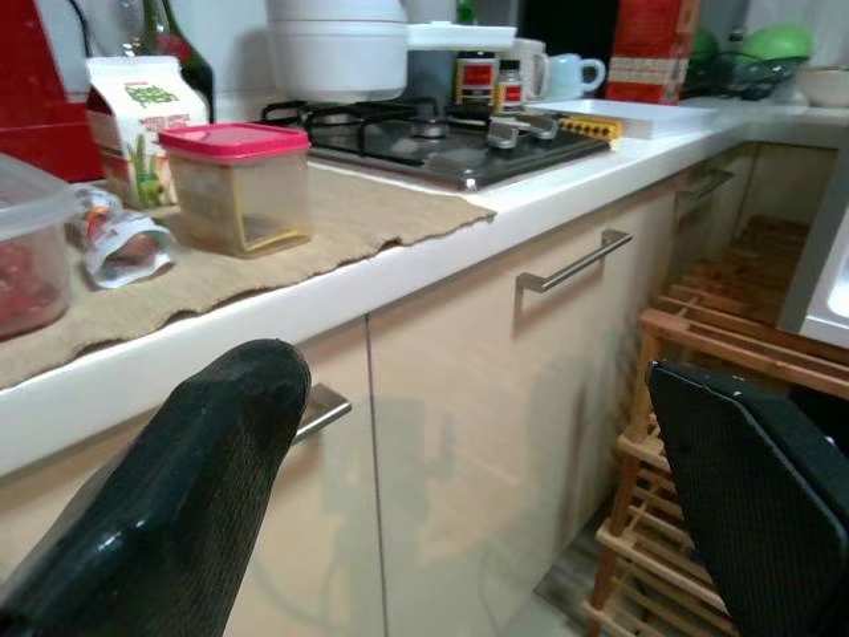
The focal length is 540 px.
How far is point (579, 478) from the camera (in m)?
0.875
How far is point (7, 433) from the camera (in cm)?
21.4
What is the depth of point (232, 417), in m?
0.069
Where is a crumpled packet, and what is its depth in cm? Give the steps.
Pixel: (118, 238)
Opposite edges: (84, 239), (168, 232)
Size in pixels = √((168 − 84)² + (239 − 232)²) = 84 px
True size ≈ 4.3 cm
Depth = focal length × true size / size in pixels = 540 × 4.3 / 84 = 27.6 cm
